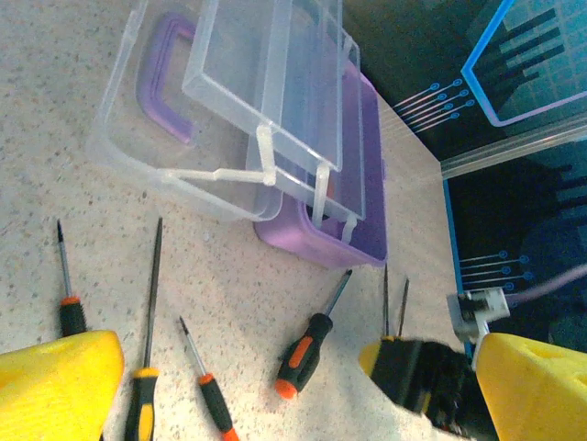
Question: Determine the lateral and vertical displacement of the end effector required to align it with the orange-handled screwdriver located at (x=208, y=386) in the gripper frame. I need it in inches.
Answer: left by 2.7 inches; down by 6.4 inches

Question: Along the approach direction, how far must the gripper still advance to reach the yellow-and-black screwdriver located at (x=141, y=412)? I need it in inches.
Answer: 3.1 inches

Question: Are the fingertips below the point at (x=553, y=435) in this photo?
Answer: no

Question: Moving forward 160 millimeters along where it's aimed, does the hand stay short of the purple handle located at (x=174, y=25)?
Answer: yes

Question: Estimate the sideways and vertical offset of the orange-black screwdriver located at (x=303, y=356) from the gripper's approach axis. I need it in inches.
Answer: right by 0.2 inches; down by 7.6 inches

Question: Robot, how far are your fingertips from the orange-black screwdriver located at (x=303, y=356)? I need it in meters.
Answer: 0.260 meters

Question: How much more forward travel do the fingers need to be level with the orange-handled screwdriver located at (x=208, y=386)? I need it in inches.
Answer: 4.6 inches

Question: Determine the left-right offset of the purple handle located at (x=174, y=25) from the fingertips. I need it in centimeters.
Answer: left by 12.3 centimeters

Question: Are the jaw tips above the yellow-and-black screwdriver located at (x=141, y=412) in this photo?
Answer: yes

